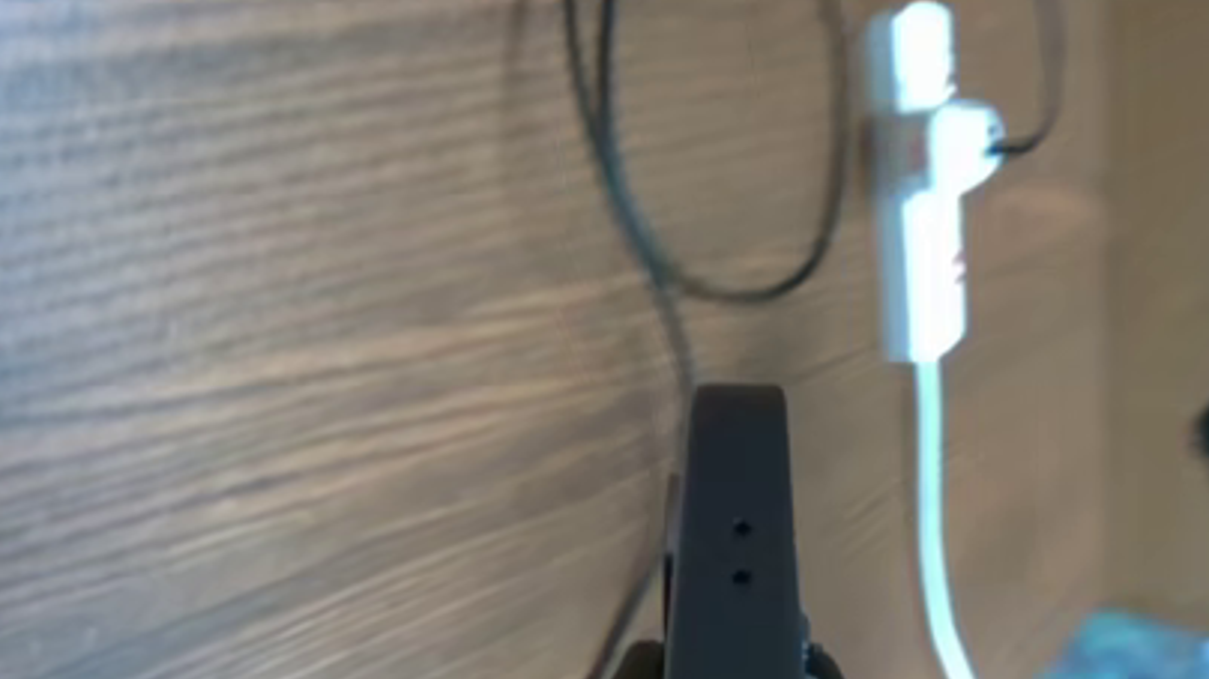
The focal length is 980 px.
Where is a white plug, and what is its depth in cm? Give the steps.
Position in the image: (935, 130)
Opposite edges: (929, 0), (947, 350)
Size in the image = sqrt((947 - 929)^2 + (350 - 0)^2) = 350 px
True size ≈ 20.9 cm
Depth = focal length * true size / size in the image = 980 * 20.9 / 350 = 58.5 cm
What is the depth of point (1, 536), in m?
0.252
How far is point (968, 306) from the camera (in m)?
0.690
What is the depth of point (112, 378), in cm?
27.0
